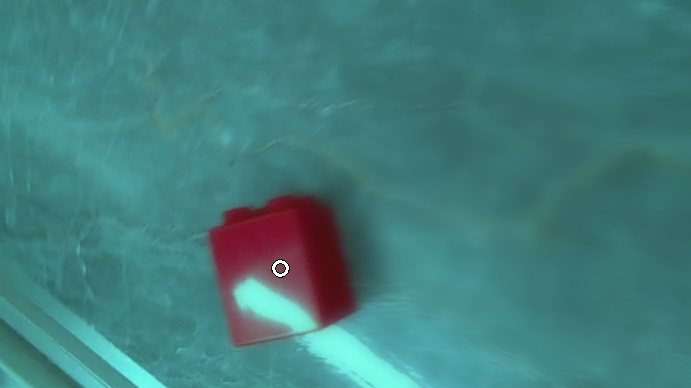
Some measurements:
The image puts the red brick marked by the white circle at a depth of 7.0 in.
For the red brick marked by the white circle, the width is 1.7 in.
